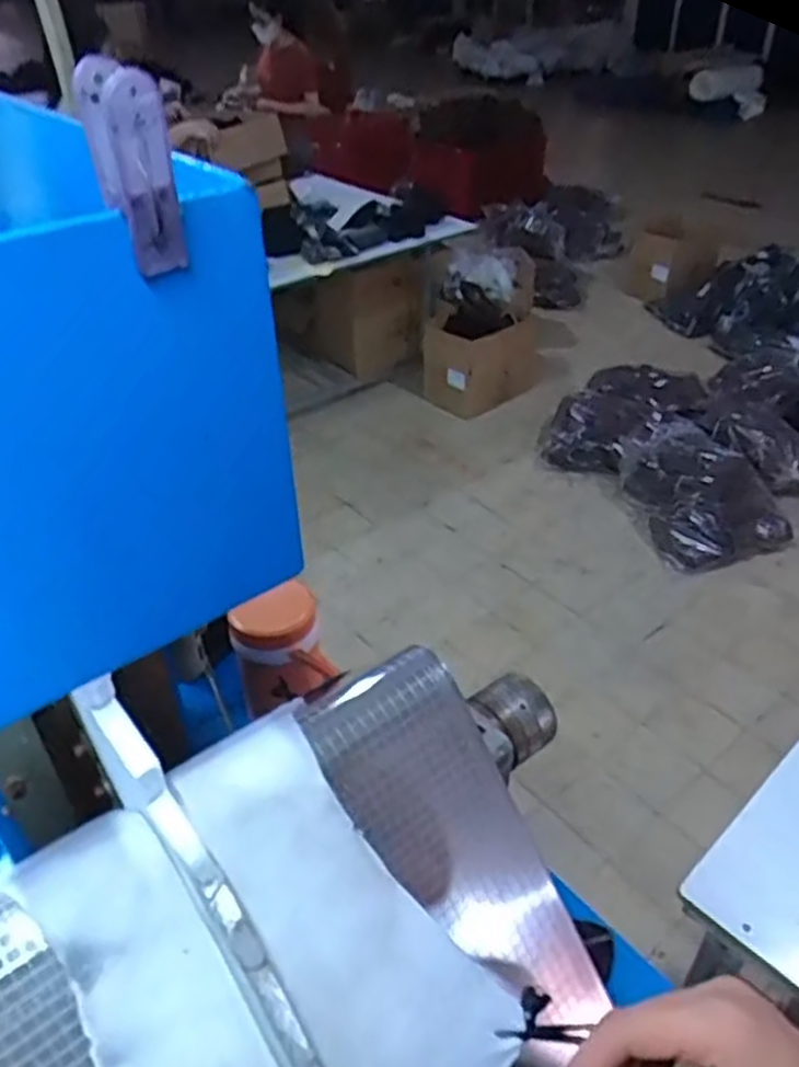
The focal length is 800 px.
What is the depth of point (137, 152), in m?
0.27
